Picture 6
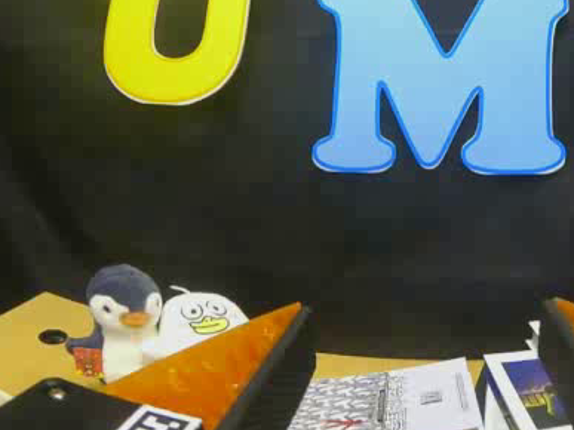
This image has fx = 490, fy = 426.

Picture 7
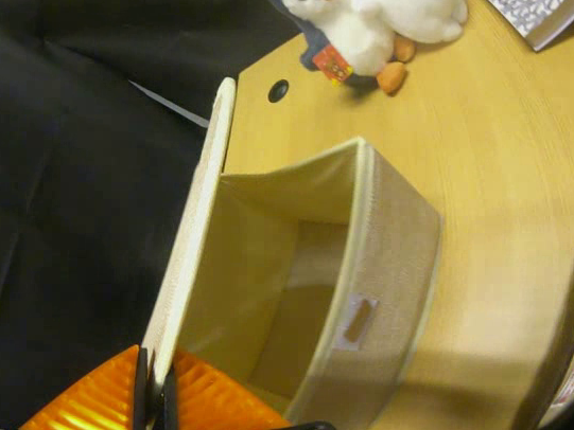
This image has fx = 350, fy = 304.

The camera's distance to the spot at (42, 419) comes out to 3 inches.
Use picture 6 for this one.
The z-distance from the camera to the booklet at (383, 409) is 20 inches.
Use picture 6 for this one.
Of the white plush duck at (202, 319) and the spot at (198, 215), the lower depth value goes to the white plush duck at (202, 319).
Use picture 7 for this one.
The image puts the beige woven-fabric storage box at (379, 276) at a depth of 9 inches.
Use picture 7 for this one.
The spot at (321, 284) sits 16 inches from the camera.
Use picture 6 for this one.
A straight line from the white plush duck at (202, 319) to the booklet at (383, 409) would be 10 inches long.
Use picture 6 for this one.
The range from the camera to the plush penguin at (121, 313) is 23 inches.
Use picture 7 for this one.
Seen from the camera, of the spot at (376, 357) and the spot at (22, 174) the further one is the spot at (22, 174).
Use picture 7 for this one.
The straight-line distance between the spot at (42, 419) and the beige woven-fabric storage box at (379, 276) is 8 inches.
